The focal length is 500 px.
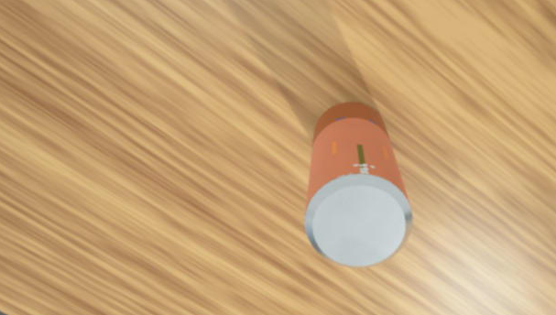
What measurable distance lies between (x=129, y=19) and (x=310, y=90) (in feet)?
0.424

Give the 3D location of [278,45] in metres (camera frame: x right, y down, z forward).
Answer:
(0.001, -0.076, 0.341)

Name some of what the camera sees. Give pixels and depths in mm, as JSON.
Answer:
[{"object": "can", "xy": [355, 190], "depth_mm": 229}]

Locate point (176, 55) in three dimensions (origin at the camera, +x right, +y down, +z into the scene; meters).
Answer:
(-0.069, -0.070, 0.351)

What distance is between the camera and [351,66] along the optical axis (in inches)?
13.43

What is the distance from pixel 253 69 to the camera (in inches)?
13.74

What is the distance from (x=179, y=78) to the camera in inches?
14.06

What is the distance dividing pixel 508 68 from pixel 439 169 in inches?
3.38

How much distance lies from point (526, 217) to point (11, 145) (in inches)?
15.59

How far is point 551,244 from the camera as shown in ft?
1.233

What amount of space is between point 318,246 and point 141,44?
7.77 inches

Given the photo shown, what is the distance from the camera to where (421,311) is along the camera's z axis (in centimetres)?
41.2

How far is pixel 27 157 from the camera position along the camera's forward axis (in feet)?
1.289

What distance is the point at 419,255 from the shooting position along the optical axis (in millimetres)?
391

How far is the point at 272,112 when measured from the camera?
14.14 inches
